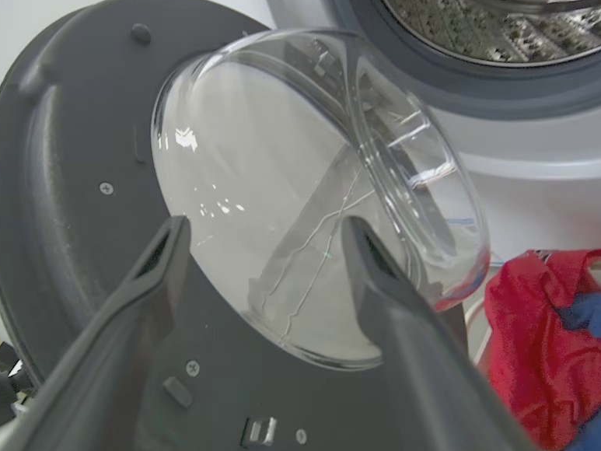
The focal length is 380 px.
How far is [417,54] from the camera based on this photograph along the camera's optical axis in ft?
1.645

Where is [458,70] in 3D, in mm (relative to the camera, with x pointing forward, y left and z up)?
(504, -201, 199)

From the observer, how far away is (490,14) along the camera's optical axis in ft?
2.067

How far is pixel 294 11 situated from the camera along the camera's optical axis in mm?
476

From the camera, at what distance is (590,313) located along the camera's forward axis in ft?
1.556

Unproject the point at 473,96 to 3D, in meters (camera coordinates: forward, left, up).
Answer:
(0.477, -0.207, 0.156)

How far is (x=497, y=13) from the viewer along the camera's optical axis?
0.629 meters

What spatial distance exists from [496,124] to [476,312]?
0.244m

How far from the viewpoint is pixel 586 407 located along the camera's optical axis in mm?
466

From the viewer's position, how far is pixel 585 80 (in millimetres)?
391

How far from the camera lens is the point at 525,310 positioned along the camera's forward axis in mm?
509

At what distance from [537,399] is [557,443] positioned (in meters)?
0.052

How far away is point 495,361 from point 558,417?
85 mm

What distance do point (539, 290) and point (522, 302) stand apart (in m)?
0.024

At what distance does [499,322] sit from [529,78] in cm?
29.2

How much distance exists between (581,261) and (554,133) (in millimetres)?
159

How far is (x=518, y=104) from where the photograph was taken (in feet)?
1.461

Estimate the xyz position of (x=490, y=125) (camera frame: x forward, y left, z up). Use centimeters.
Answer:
(48.6, -22.9, 12.2)
